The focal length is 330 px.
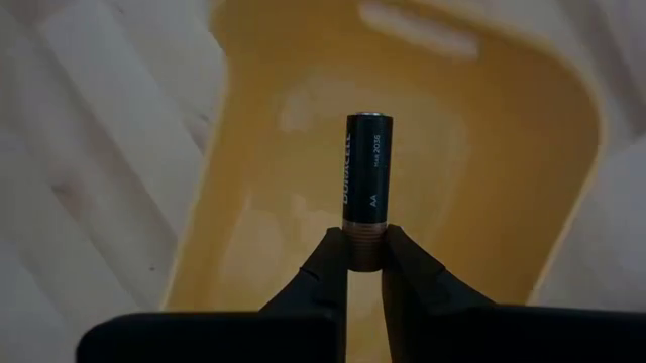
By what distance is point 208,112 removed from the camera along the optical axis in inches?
7.52

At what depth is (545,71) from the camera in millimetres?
183

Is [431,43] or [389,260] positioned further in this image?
[431,43]

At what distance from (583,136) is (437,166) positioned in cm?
8.5

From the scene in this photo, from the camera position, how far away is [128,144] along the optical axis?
195mm

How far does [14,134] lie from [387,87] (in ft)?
0.736

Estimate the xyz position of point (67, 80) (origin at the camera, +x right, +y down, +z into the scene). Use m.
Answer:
(-0.152, -0.061, 0.191)

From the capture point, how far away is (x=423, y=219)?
19.6 cm

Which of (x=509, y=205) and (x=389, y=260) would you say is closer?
(x=389, y=260)

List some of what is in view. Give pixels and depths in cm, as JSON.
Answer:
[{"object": "black AA battery", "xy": [365, 161], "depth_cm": 9.3}]

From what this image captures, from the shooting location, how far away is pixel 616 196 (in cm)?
19.2

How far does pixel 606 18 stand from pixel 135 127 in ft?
0.897

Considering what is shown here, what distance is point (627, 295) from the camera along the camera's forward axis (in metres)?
0.200

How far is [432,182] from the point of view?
19.3 centimetres

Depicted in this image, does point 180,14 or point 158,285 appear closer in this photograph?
point 180,14

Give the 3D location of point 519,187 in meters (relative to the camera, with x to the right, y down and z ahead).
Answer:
(0.115, 0.002, 0.192)

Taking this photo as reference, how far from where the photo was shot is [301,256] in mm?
200

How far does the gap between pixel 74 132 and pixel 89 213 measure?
50 mm
